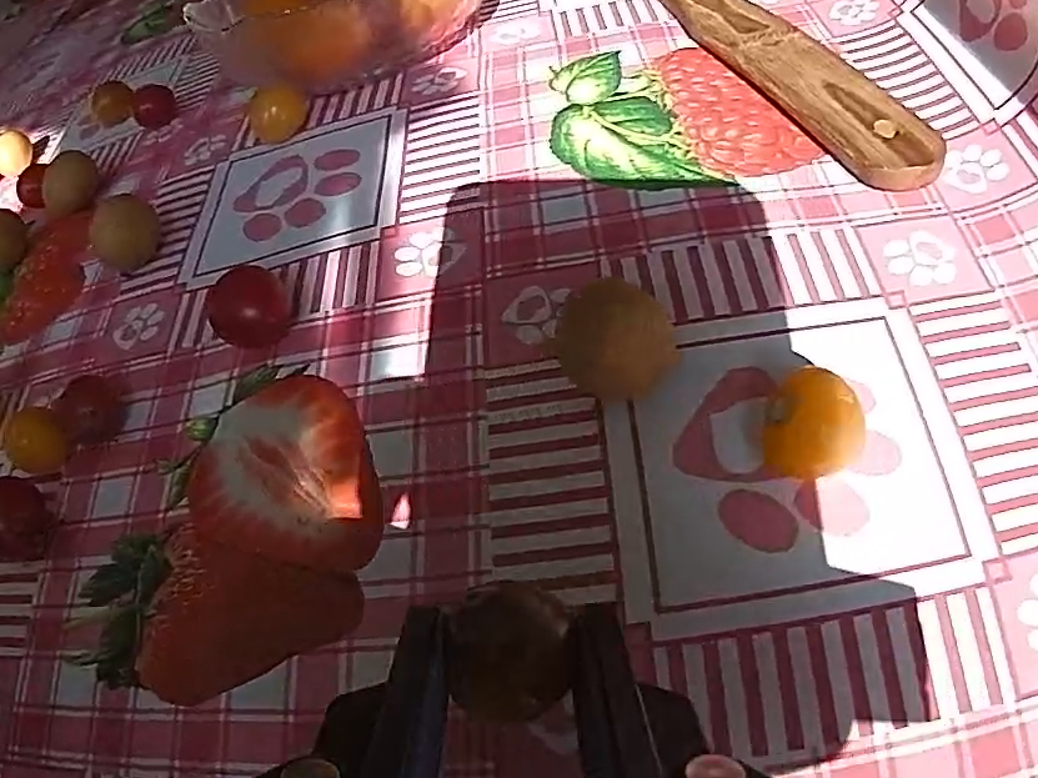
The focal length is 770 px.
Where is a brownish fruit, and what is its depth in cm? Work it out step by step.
Location: (618, 344)
Edges: (570, 297), (656, 384)
Apparent span = √((656 − 570)² + (384 − 297)²) = 122 px
Physical span ≈ 2.5 cm
Distance from the camera = focal length × physical span ÷ apparent span = 770 × 2.5 ÷ 122 = 15.8 cm
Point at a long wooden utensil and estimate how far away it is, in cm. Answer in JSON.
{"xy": [833, 101], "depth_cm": 19.2}
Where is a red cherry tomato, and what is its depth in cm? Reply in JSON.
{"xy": [250, 310], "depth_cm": 18.7}
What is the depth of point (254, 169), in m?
0.254
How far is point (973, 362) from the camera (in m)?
0.149
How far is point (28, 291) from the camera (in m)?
0.253
